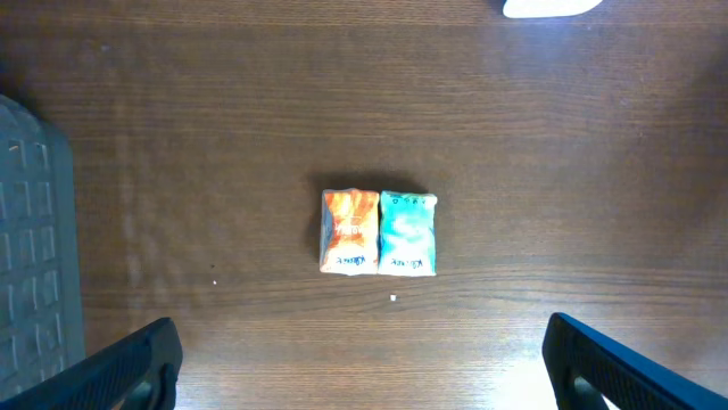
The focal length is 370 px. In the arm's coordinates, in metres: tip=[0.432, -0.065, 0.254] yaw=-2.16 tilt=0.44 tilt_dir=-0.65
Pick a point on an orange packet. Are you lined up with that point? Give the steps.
Orange packet: at (349, 206)
Going straight down, the gripper lands at: (356, 239)
Error right in the picture ~ -0.006 m
Error up in the picture ~ 0.029 m
Picture right, in the arm's axes = (cos(yaw), sin(yaw)) = (cos(-2.16), sin(-2.16)) = (-0.556, -0.831)
Picture up, in the arm's axes = (-sin(yaw), cos(yaw)) = (0.831, -0.556)
Move = error right * picture right + error up * picture up = -0.006 * (-0.556, -0.831) + 0.029 * (0.831, -0.556) = (0.027, -0.011) m
Target = tip + move = (0.432, -0.065) + (0.027, -0.011) = (0.459, -0.076) m
Length of the move = sqrt(0.027**2 + (-0.011)**2) = 0.029 m
Lined up (within 0.02 m)? 0.029 >= 0.02, so no
